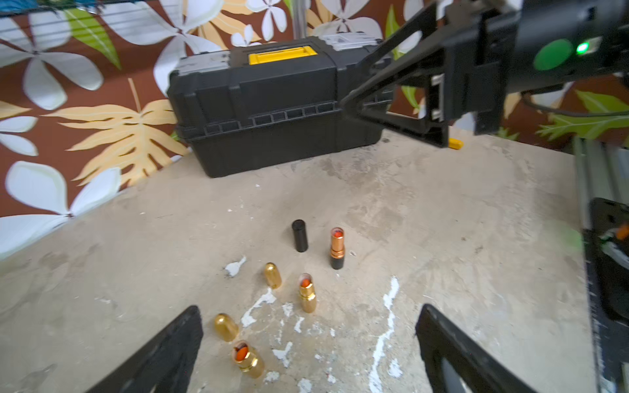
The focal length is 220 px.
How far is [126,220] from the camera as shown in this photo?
0.394m

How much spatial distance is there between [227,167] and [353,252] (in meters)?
0.298

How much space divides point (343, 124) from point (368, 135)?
0.240ft

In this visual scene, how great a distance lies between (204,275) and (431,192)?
38.8 cm

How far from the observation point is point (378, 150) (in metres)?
0.490

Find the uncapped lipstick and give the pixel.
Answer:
(336,248)

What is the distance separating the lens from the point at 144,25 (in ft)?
1.400

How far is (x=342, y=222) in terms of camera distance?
0.359m

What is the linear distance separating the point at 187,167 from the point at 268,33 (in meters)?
0.440

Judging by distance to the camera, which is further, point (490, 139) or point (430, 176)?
point (490, 139)

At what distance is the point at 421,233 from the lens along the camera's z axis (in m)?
0.334

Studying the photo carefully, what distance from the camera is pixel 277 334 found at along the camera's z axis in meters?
0.253

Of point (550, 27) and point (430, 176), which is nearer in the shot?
point (550, 27)

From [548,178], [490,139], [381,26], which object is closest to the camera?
[548,178]

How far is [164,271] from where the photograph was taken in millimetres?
319

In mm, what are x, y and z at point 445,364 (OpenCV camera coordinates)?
(49, 60, 82)

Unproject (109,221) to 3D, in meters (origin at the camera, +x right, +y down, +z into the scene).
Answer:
(-0.367, 0.049, 0.398)

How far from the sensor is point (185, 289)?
11.72 inches
